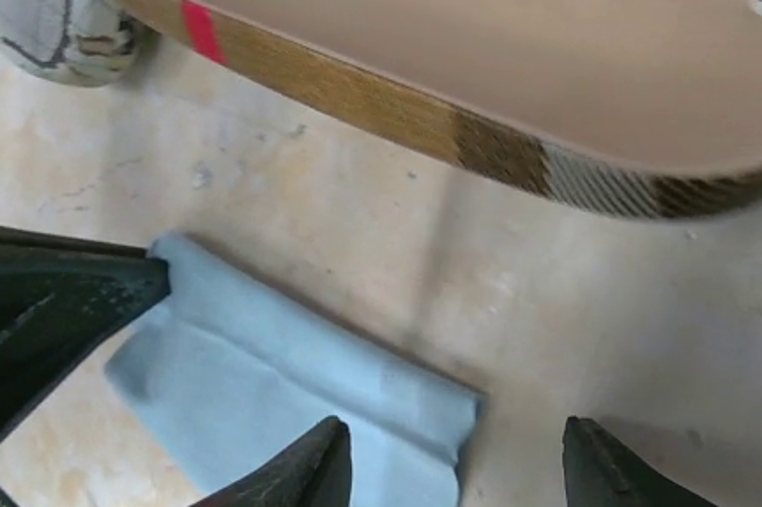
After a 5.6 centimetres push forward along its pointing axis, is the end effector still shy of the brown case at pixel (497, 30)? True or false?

True

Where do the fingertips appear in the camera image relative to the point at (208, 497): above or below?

Above

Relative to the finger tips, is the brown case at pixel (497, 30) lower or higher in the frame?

Higher

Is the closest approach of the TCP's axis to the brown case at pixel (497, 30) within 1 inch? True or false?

False

